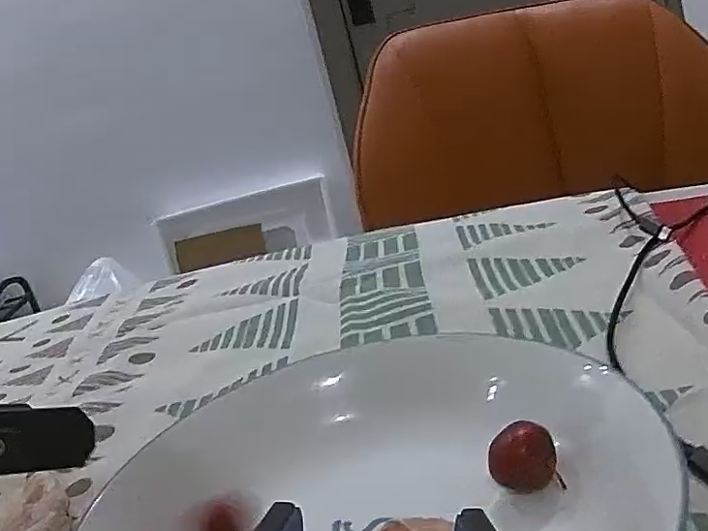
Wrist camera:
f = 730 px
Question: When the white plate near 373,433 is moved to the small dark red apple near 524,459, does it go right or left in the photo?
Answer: Right.

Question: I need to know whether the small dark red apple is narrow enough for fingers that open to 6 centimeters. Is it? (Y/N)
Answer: Y.

